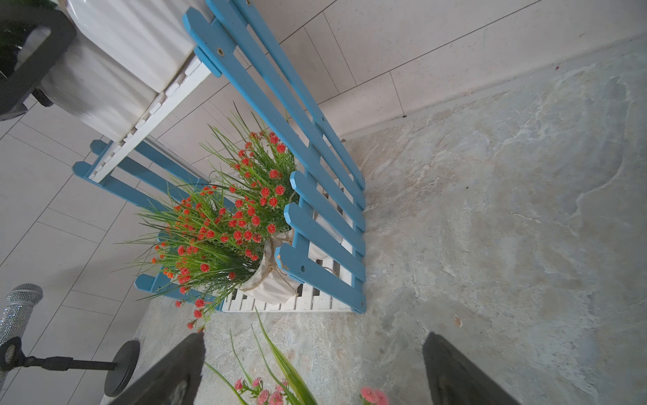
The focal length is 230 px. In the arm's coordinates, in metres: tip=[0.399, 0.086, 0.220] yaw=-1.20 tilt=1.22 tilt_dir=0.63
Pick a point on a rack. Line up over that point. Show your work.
Rack: at (325, 218)
Going straight down, the gripper lands at: (428, 381)
Error right in the picture ~ -0.051 m
Error up in the picture ~ 0.143 m
Picture right, in the arm's axes = (cos(yaw), sin(yaw)) = (cos(-1.20), sin(-1.20)) = (0.362, -0.932)
Picture up, in the arm's axes = (-sin(yaw), cos(yaw)) = (0.932, 0.362)
Move = error right * picture right + error up * picture up = -0.051 * (0.362, -0.932) + 0.143 * (0.932, 0.362) = (0.115, 0.099) m
Target = tip + move = (0.399, 0.086) + (0.115, 0.099) = (0.514, 0.185) m
Length of the move = sqrt(0.115**2 + 0.099**2) = 0.152 m
Lined up before moving (within 0.02 m)? 0.152 >= 0.02, so no
